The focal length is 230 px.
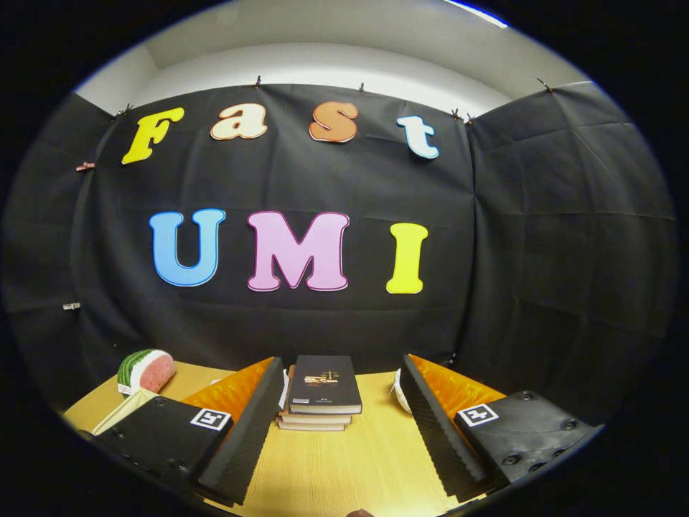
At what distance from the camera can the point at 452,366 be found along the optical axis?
1046 mm

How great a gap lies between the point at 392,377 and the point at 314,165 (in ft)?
3.164

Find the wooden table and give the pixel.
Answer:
(337, 467)

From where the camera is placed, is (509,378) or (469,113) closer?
(509,378)

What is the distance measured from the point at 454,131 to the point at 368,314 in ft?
4.005

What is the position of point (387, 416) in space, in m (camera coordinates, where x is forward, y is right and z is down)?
(0.492, 0.118, 0.485)

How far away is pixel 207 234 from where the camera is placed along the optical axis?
78.3 centimetres

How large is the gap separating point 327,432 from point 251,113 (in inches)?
53.23

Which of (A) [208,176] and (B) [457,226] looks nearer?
(A) [208,176]

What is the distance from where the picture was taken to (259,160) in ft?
2.703

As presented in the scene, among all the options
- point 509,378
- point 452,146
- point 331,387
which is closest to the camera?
point 331,387

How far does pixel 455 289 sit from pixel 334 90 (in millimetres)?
1285

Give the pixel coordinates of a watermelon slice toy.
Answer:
(146, 371)

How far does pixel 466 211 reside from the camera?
1044mm

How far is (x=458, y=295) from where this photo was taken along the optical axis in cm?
102.5

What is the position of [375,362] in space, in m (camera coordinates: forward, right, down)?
(0.923, 0.136, 0.513)

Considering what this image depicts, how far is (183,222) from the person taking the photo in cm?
75.9

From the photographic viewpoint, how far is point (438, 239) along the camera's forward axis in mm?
998

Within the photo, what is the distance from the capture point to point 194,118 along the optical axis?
0.739 m
